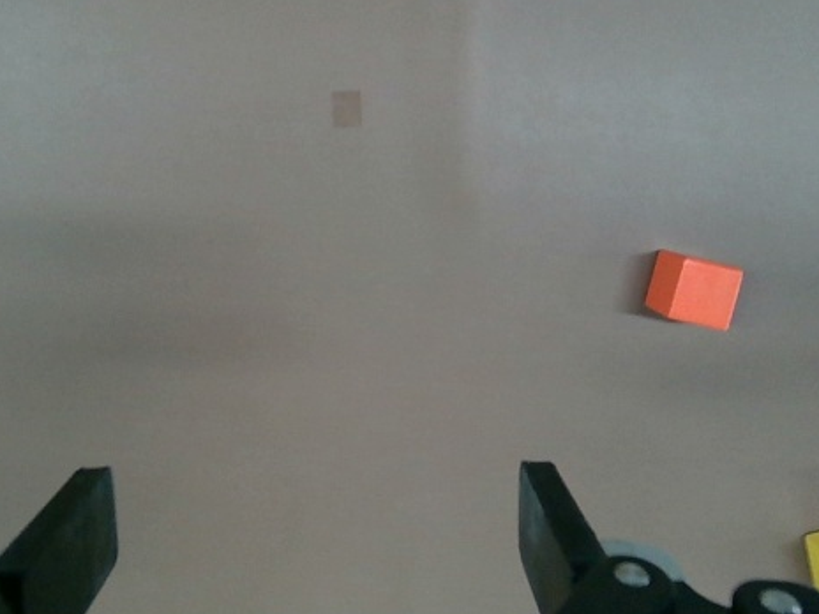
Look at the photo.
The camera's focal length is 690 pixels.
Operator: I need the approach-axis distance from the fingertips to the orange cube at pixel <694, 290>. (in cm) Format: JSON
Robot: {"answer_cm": 36.1}
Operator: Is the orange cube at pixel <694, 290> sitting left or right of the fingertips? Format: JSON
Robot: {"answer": "right"}
